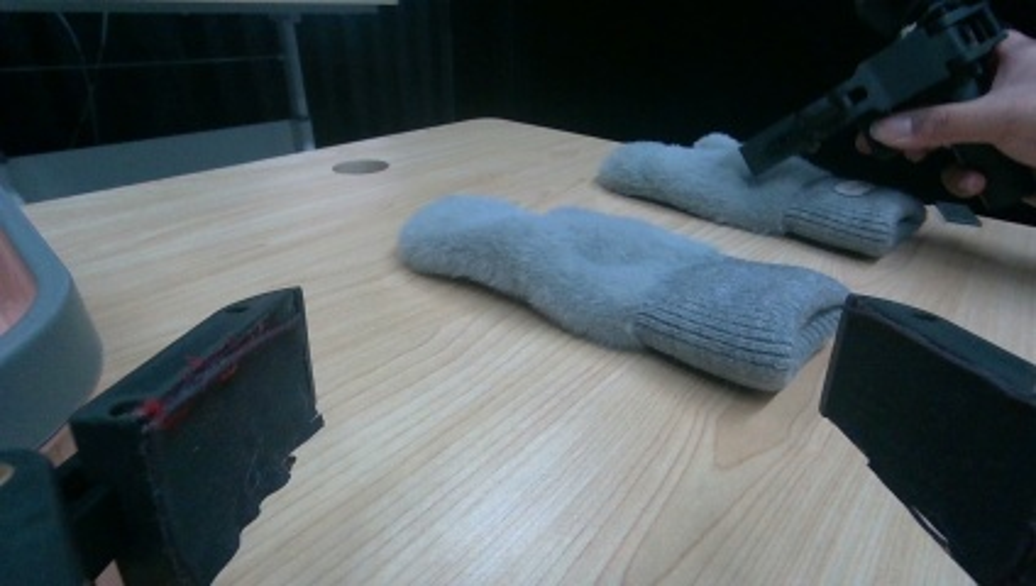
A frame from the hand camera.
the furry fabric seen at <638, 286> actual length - 21 centimetres
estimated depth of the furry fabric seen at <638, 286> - 23 centimetres
